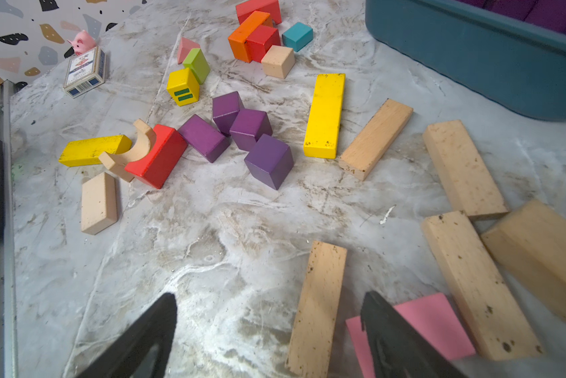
Prompt: Reading the photo left to right like a line of English text, do you come to the small yellow cube at (182,87) after or before the photo's centre?
Response: before

Prompt: Looking through the camera, which side of the long yellow bar at (322,129) does the small yellow cube at (182,87) not sit on, left or right?
Response: right

